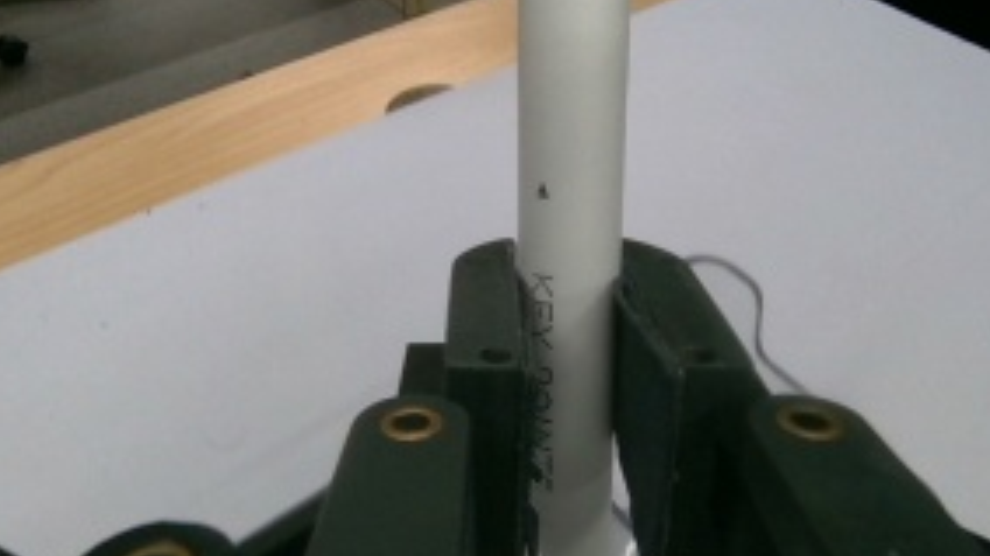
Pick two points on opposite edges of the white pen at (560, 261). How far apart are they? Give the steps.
True size ≈ 1.3 cm
Edges: (515, 261), (620, 262)
Apparent size = √((620 - 515)² + (262 - 261)²) = 105 px
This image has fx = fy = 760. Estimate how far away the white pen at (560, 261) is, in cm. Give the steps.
Depth = focal length · true size / apparent size = 760 · 1.3 / 105 = 9.4 cm
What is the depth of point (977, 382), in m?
0.251
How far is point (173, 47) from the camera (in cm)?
157.4
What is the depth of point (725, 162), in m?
0.331
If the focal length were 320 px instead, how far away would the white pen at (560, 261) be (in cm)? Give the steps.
Depth = focal length · true size / apparent size = 320 · 1.3 / 105 = 4.0 cm
